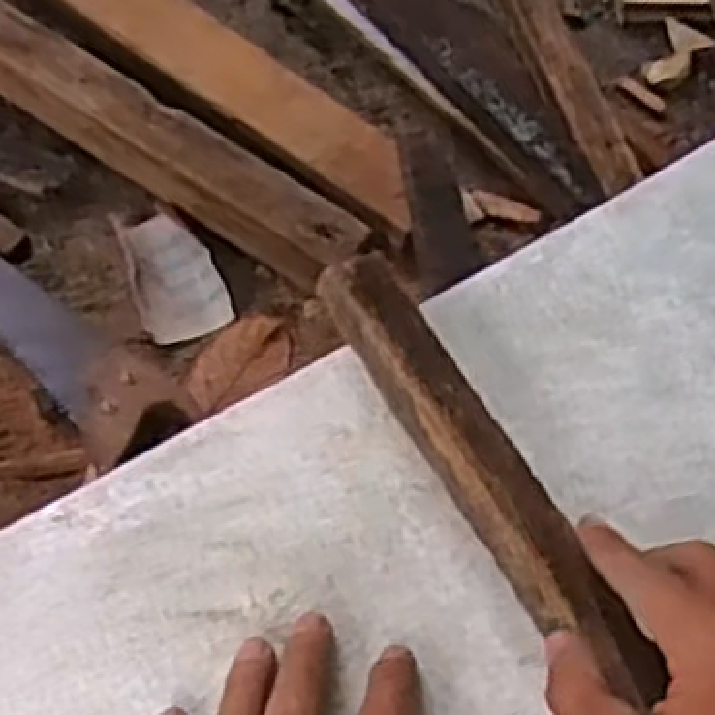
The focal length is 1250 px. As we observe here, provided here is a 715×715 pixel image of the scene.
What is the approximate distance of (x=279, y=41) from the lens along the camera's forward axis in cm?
95.1

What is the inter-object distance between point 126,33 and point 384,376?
515mm

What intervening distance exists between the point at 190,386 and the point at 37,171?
20.3 centimetres

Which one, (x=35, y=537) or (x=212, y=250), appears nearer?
(x=35, y=537)

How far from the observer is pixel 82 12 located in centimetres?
92.2

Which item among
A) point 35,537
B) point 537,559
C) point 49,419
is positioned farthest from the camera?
point 49,419

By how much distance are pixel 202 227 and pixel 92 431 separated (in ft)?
0.57

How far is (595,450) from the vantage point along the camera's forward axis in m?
0.52

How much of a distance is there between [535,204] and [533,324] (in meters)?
0.36

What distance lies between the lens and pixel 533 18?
850 millimetres

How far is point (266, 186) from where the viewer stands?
831 millimetres

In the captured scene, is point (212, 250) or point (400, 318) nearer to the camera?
point (400, 318)

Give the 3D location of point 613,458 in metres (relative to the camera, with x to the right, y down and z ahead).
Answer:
(0.107, 0.042, 0.521)

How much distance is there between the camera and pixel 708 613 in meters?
0.40

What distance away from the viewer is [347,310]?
50.2 centimetres

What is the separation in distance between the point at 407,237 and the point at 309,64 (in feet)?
0.62

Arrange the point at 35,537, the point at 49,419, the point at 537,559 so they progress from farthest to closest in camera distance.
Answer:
the point at 49,419 > the point at 35,537 > the point at 537,559

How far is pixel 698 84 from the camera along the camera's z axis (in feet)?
3.06

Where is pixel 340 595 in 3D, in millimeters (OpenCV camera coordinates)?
(-7, 94, 489)

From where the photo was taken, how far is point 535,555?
451 millimetres

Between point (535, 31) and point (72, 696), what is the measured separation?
0.56m

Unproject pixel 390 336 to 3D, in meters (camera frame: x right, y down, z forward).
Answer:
(0.013, -0.008, 0.495)

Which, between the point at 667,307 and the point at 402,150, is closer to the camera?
the point at 667,307
